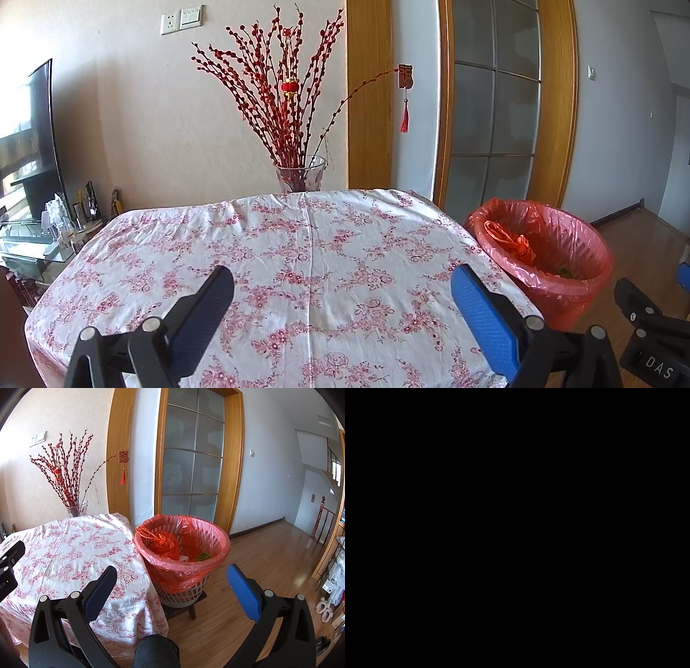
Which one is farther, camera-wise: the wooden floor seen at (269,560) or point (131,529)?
wooden floor seen at (269,560)
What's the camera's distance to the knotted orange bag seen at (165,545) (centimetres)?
37.2
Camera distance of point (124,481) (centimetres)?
61.7
